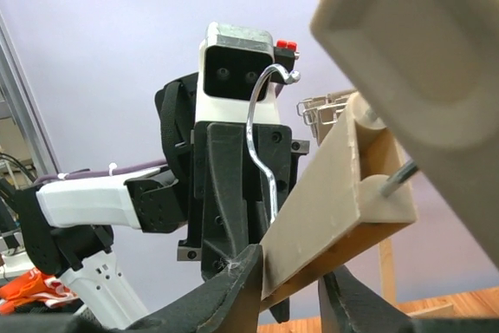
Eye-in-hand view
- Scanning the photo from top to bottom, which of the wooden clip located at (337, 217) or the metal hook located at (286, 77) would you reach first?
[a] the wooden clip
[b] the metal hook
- [b] the metal hook
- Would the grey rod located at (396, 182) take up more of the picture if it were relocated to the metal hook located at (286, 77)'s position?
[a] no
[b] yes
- [a] no
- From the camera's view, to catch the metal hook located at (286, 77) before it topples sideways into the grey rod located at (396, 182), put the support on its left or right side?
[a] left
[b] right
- [b] right
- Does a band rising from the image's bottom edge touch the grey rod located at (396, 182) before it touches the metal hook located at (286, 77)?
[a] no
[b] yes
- [b] yes
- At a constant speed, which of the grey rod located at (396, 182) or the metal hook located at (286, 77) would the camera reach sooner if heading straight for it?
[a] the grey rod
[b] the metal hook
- [a] the grey rod
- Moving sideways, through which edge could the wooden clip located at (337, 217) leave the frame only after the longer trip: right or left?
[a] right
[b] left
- [b] left
